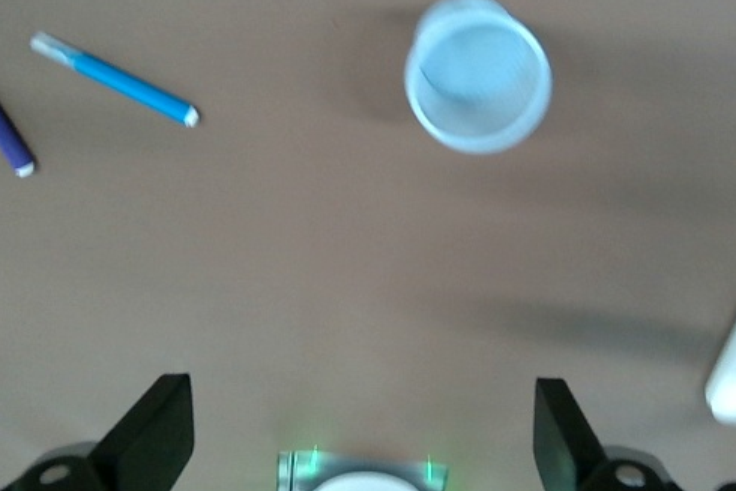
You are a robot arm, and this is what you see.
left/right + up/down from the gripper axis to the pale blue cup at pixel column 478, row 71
6.8 cm to the right, then 11.0 cm up
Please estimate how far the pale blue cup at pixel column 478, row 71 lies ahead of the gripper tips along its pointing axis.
30.9 cm
